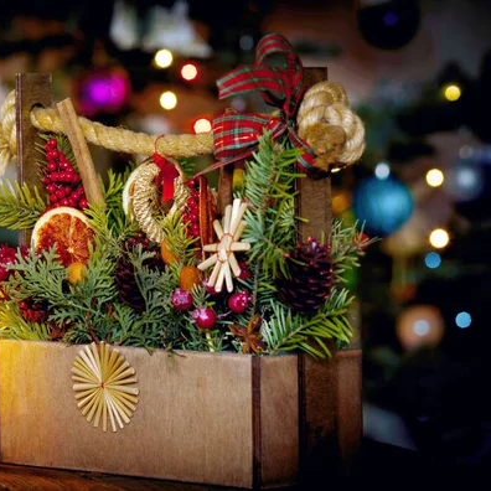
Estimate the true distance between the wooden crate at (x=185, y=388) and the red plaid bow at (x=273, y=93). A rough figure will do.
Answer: approx. 0.2 meters
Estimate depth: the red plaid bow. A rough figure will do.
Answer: approx. 1.2 meters
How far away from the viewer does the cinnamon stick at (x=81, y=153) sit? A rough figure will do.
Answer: approx. 1.3 meters
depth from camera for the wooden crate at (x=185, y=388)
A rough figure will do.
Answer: approx. 1.2 meters
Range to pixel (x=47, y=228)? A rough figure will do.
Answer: approx. 1.3 meters
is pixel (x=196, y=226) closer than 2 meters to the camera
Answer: yes
